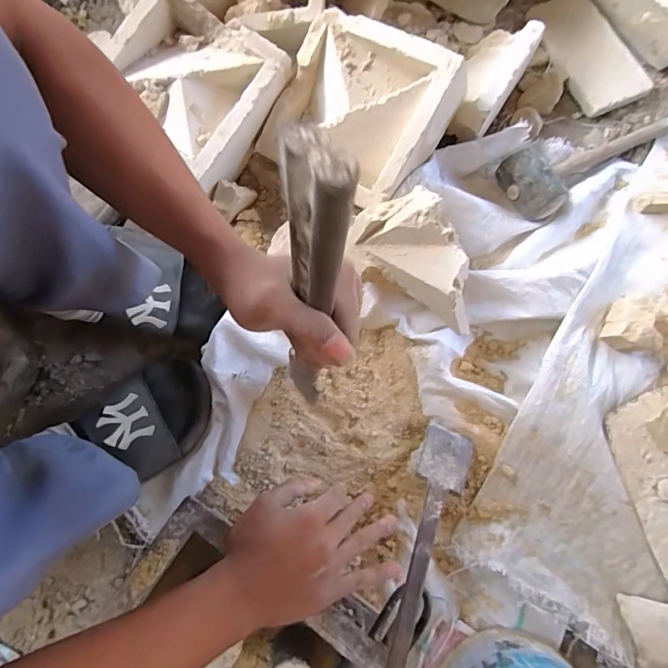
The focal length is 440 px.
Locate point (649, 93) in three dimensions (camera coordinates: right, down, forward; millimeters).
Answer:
(479, -370, 696)

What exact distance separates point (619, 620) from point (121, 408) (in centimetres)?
62.1

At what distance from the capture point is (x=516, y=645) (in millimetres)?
493

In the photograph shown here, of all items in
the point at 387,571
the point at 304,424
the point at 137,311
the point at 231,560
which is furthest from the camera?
the point at 304,424

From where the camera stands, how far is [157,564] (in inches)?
16.06

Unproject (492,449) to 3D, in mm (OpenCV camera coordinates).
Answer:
(195, 143, 567)

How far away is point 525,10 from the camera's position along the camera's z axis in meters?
0.718

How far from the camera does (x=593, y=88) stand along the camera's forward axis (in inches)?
26.29

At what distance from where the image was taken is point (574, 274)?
583mm

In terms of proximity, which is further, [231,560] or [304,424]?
[304,424]

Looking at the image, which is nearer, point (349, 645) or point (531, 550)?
point (349, 645)

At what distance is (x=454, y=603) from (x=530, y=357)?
313mm

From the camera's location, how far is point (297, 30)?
0.591 meters

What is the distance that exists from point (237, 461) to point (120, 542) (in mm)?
164

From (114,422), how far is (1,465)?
16.8cm

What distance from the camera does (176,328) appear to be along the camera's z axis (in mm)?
536

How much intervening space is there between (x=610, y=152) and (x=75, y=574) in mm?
913

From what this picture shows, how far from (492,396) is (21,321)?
2.017ft

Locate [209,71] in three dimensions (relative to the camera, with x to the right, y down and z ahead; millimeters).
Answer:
(-160, -334, 530)

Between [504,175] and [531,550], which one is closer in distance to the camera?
[531,550]

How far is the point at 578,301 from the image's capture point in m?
0.585

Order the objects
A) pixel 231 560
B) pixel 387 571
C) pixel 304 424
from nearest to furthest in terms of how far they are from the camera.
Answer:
pixel 231 560 → pixel 387 571 → pixel 304 424

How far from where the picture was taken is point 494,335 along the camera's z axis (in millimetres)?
604
